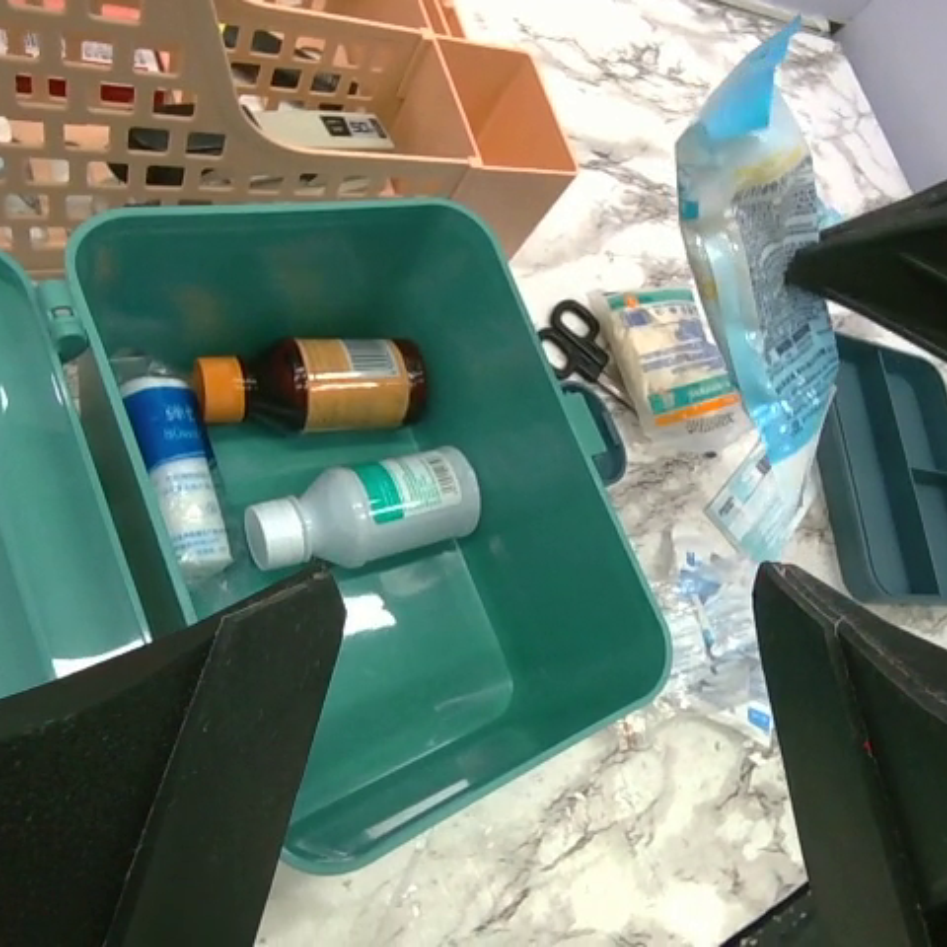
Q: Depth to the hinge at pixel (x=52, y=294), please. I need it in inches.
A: The camera is 9 in from the hinge at pixel (x=52, y=294).
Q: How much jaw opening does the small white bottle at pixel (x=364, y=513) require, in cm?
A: About 4 cm.
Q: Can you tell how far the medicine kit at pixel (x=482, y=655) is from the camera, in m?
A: Around 0.38 m.
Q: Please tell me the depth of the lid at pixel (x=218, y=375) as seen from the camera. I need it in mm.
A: That's 327 mm.
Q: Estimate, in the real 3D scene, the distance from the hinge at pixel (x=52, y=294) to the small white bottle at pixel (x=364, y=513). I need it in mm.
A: Close to 143 mm.
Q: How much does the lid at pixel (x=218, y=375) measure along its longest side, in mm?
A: Approximately 28 mm.
